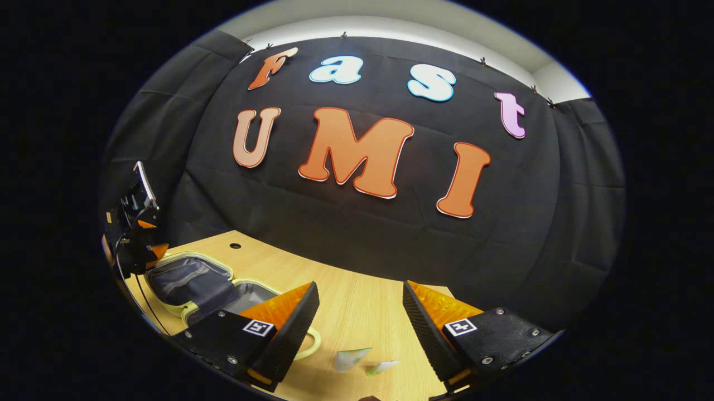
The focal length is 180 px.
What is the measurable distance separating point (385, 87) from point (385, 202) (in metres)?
0.49

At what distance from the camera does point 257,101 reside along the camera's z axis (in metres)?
0.59

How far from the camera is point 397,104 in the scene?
1.716ft

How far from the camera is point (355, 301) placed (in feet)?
1.66

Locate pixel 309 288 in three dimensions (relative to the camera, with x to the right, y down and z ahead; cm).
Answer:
(-4.0, 7.9, 13.1)

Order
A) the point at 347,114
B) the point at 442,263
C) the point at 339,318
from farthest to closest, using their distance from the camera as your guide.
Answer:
the point at 442,263 > the point at 347,114 > the point at 339,318

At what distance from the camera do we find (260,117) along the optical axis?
23.47 inches

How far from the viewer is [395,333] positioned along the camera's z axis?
1.203 ft

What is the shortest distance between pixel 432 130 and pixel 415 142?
0.08 m

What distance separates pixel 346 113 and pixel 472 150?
0.47 m

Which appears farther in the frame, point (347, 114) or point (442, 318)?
point (347, 114)

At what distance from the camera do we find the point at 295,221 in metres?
0.68

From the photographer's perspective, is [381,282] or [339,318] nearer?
[339,318]

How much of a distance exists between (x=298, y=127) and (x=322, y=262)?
2.040ft

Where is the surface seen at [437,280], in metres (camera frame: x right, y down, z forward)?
(0.341, 0.367, 0.649)

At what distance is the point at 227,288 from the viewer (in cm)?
30.8

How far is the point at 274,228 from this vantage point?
2.309 feet

